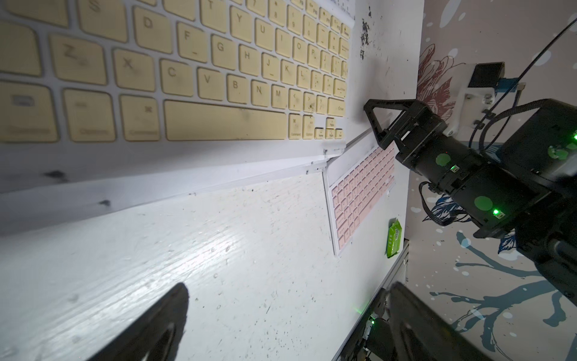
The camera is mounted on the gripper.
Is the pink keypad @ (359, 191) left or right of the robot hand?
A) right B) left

A

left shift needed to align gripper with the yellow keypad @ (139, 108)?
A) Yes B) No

A

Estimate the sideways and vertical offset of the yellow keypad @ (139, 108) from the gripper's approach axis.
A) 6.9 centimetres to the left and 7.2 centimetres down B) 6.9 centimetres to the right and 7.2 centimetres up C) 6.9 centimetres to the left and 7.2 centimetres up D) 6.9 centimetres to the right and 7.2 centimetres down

C

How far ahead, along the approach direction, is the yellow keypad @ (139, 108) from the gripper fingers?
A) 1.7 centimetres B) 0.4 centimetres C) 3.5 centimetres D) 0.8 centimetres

C

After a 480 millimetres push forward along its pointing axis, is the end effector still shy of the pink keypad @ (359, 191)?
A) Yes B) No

B

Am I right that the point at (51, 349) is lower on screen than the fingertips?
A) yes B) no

A

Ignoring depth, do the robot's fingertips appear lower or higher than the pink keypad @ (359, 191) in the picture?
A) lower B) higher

A

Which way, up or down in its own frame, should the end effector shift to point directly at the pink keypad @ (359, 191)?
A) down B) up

A

